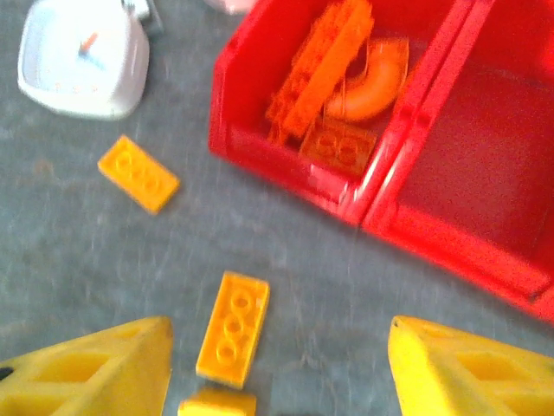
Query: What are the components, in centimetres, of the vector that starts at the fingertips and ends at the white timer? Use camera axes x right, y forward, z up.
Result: -16.2, 18.2, 16.3
